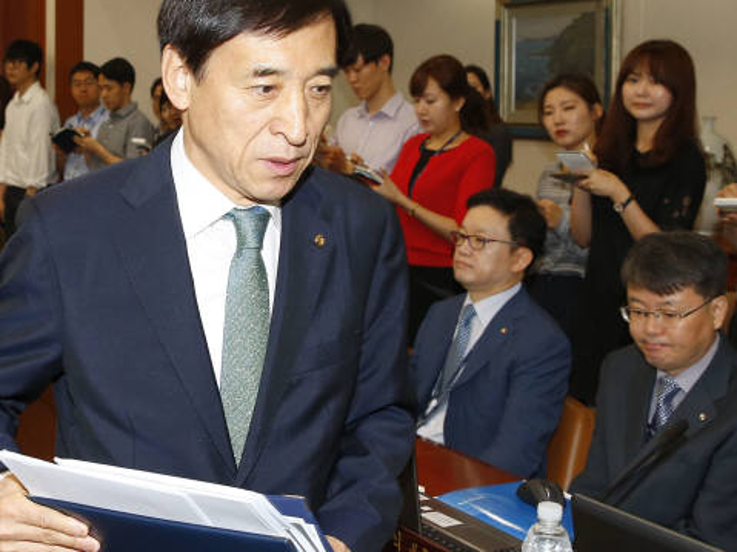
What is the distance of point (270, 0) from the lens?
1165 millimetres

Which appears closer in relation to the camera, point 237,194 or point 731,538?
point 237,194

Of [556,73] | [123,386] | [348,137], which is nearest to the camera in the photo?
[123,386]

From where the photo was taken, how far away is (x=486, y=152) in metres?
3.98

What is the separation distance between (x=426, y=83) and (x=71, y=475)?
3209mm

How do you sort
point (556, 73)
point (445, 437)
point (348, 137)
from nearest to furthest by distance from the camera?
1. point (445, 437)
2. point (348, 137)
3. point (556, 73)

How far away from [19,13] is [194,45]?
7.30 m

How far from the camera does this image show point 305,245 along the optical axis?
4.20 feet

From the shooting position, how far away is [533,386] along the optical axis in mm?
2817

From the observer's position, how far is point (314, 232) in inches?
50.9

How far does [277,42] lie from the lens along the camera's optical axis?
1.16 m

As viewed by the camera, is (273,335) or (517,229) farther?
(517,229)

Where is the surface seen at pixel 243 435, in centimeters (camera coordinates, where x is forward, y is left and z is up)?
(122, 14, -18)

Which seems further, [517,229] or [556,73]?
[556,73]

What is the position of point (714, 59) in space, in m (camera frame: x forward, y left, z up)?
(5.59, -1.77, 1.11)

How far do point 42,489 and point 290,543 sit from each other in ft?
0.79

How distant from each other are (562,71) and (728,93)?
4.00 ft

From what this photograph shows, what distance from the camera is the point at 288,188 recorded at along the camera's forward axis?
1.19 metres

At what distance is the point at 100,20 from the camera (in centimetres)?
744

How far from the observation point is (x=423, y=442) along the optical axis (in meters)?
2.57

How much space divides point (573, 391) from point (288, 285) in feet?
8.12

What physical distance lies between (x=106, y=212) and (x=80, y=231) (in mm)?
39

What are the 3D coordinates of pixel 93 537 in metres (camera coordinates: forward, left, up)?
(1.04, 0.26, -0.25)
